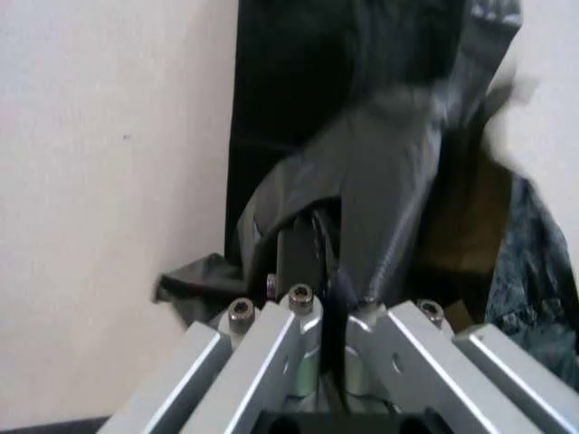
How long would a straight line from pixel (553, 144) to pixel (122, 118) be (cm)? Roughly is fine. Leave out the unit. 57
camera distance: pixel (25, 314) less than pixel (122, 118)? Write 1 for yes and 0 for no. 0
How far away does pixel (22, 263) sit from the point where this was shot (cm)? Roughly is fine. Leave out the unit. 36
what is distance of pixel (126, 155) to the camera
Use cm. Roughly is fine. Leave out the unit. 32
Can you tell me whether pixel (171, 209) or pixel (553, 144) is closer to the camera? pixel (171, 209)
